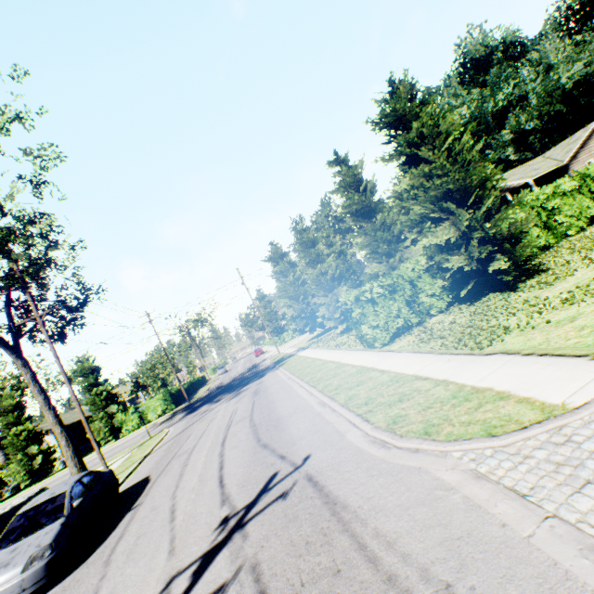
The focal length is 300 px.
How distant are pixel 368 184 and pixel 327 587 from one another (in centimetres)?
2048

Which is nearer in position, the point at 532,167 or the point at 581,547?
the point at 581,547

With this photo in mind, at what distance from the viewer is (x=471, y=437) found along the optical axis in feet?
14.2

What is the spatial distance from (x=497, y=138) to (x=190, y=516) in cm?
6564

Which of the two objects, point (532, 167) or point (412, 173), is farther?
point (532, 167)

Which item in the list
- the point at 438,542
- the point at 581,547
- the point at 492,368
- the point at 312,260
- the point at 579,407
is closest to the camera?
the point at 581,547

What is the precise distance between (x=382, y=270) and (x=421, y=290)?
6820 millimetres

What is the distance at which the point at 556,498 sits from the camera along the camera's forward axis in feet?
9.69

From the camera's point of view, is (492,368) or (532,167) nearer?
(492,368)

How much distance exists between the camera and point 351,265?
43.2 metres

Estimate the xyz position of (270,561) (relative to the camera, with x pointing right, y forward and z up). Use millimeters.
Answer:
(-364, 4090, -3636)

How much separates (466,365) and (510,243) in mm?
7488

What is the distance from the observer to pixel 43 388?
17.8 meters

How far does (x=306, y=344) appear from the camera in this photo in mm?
31969

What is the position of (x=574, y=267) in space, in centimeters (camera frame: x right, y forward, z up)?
(945, 1009, 99)

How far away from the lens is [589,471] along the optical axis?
3033 mm

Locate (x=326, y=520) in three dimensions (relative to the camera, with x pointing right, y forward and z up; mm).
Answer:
(424, 4309, -3238)

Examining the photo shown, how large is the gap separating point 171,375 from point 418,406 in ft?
221

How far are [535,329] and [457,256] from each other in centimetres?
524

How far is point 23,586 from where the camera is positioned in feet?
20.7

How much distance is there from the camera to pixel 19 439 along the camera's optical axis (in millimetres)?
31922

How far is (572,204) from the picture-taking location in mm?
16156

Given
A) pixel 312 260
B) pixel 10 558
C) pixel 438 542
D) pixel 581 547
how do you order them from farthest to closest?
1. pixel 312 260
2. pixel 10 558
3. pixel 438 542
4. pixel 581 547
